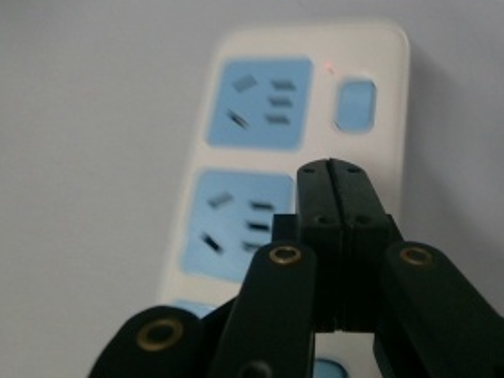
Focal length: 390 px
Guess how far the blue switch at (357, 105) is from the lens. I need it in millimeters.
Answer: 124 millimeters
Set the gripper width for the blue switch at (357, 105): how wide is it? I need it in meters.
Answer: 0.012 meters
